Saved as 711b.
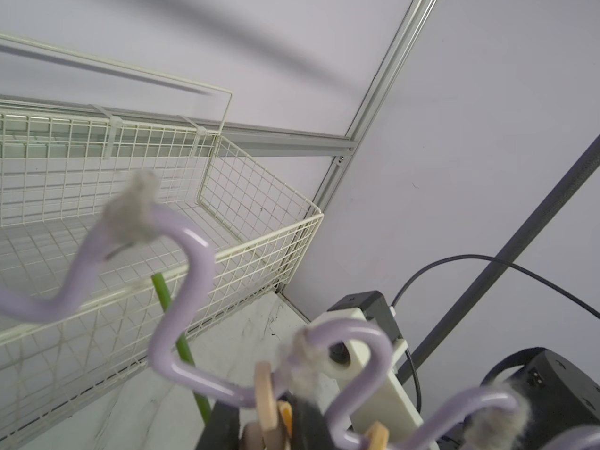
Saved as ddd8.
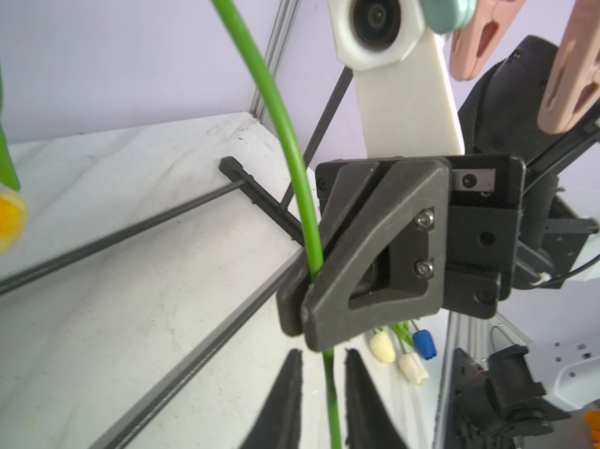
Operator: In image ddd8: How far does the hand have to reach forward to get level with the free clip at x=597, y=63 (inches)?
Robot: 2.7 inches
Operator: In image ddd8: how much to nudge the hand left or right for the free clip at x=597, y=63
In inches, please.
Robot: right 4.8 inches
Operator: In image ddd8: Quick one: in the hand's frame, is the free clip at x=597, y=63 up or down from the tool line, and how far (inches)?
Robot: up 3.8 inches
